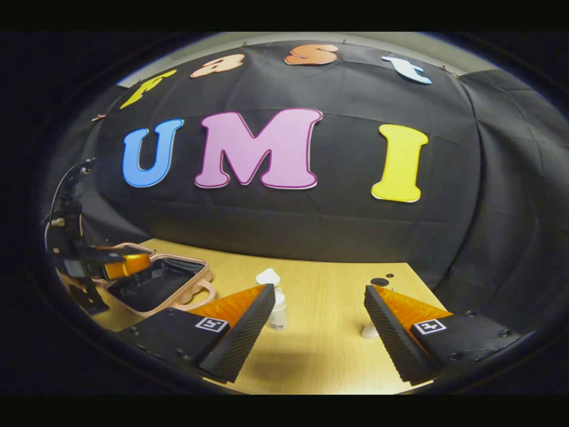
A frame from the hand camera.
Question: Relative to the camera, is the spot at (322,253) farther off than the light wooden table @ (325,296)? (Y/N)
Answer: Y.

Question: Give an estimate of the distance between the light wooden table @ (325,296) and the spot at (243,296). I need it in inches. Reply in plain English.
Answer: Around 13.3 inches, point to point.

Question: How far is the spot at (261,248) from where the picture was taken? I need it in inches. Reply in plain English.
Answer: 23.9 inches, roughly.

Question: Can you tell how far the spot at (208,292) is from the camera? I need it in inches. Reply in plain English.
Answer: Its depth is about 15.4 inches.

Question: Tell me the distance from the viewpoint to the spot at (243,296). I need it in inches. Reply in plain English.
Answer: About 4.7 inches.

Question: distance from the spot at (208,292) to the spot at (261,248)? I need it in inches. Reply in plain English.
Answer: Looks like 10.5 inches.

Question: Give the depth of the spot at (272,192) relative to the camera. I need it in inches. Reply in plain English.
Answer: It's about 20.6 inches away.

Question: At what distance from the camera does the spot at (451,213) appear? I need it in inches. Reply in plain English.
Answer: Its depth is about 16.8 inches.

